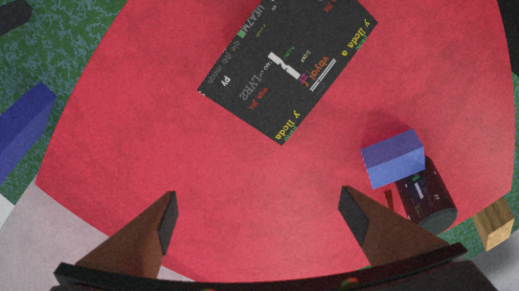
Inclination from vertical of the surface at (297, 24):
72 degrees
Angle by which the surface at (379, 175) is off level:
0 degrees
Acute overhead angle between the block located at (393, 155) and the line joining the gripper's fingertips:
30 degrees
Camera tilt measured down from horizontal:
49 degrees
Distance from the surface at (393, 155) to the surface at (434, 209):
3.7 in
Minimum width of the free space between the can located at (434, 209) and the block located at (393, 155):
0.3 in
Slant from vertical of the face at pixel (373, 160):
1 degree
